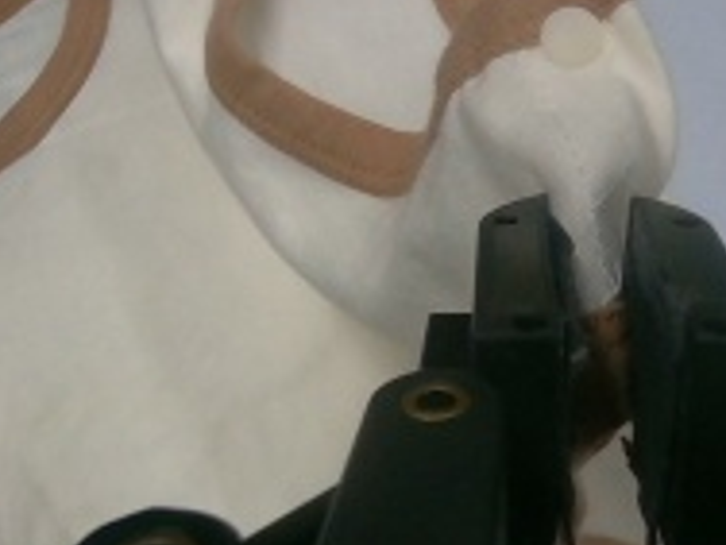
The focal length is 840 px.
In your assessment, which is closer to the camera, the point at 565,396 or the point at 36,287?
the point at 565,396

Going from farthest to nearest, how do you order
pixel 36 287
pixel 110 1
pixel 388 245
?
pixel 110 1, pixel 36 287, pixel 388 245

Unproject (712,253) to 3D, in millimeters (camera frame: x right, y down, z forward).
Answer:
(37, -2, 86)

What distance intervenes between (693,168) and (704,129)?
17 mm

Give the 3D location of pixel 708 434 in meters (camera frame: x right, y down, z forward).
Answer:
(0.031, 0.015, 0.073)

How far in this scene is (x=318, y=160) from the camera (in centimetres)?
15.9

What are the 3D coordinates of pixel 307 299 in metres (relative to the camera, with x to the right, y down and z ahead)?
(-0.014, 0.007, 0.224)

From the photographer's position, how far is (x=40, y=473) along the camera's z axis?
20.5 centimetres

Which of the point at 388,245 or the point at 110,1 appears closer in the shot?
the point at 388,245

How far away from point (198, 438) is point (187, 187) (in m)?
0.070

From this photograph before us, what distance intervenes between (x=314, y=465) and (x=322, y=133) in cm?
8.6

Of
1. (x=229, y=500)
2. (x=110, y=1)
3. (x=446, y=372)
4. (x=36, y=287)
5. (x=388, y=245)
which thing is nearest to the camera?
(x=446, y=372)

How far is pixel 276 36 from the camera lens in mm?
164

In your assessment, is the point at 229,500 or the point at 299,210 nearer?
the point at 299,210

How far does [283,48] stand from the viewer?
16.4cm

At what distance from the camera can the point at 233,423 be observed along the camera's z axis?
21.0 cm

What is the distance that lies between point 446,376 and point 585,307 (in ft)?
0.091

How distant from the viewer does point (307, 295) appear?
0.225 meters

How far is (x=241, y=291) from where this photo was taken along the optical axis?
22.5 centimetres

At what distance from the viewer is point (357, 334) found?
0.220 metres

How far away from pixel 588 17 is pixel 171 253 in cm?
15.3

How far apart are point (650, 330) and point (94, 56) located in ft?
0.712

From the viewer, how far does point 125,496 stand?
0.203 metres
